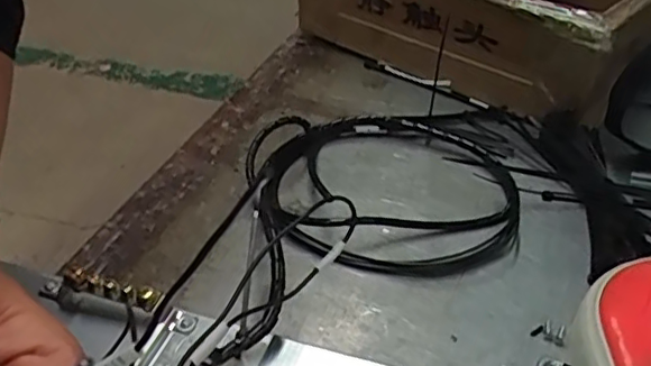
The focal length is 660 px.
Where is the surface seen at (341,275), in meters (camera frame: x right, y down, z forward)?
(0.011, 0.061, 0.431)

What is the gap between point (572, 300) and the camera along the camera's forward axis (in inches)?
16.37

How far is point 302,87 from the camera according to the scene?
627 millimetres

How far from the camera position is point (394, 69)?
645 mm

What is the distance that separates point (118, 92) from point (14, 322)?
1.673m

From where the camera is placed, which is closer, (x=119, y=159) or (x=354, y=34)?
(x=354, y=34)

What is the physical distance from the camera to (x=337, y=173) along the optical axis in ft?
1.731

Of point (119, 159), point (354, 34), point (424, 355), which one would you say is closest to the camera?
point (424, 355)

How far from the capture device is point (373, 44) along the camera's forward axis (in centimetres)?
65.1

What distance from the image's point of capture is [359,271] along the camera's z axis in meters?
0.434

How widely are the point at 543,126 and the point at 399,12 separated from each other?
0.560ft

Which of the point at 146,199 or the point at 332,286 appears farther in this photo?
the point at 146,199

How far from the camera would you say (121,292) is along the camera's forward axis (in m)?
0.378

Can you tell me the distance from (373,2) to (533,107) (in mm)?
184

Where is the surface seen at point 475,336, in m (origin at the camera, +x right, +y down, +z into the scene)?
(0.090, 0.092, 0.393)

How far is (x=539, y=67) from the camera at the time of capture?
1.840 feet

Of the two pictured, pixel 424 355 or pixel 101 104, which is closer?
pixel 424 355

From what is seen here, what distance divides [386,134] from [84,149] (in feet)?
4.295

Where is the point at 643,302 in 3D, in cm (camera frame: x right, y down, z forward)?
(17.8, 6.7, 36.7)

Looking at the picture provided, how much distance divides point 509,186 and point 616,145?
0.118 meters

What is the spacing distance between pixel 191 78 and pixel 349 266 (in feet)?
4.892

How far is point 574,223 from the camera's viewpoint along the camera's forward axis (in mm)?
474

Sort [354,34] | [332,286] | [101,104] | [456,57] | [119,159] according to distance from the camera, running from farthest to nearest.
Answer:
[101,104] → [119,159] → [354,34] → [456,57] → [332,286]
